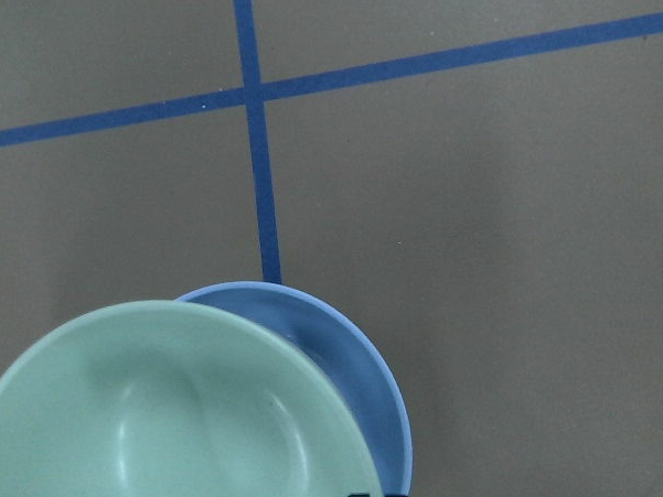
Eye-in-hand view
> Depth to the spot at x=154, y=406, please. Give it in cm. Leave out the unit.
20.0
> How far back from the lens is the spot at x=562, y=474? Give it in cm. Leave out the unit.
24.4
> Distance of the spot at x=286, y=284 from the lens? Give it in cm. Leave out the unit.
26.9
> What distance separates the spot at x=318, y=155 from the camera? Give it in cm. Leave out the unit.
27.0
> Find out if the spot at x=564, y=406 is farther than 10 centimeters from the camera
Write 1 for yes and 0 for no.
1
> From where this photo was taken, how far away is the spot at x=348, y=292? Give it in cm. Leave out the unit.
26.4
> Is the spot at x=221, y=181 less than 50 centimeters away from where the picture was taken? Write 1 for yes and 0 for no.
1
